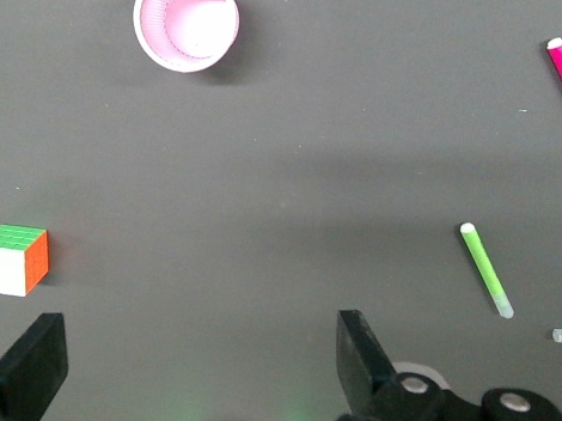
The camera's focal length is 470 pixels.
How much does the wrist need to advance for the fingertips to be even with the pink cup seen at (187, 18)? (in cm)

Estimated 34.5 cm.

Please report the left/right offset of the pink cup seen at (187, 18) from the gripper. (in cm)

About 3.8 cm to the left, I think.

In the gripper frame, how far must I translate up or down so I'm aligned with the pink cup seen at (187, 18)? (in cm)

Go 19.0 cm up.

